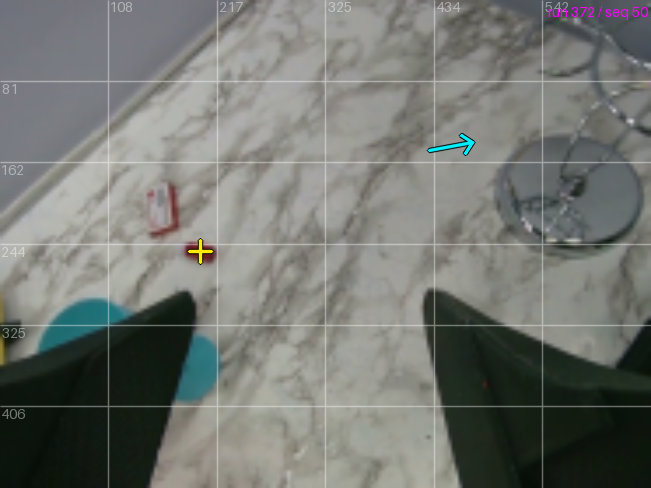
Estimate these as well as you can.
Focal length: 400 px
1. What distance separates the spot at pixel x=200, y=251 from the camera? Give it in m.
0.491
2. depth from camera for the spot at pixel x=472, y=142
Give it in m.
0.495
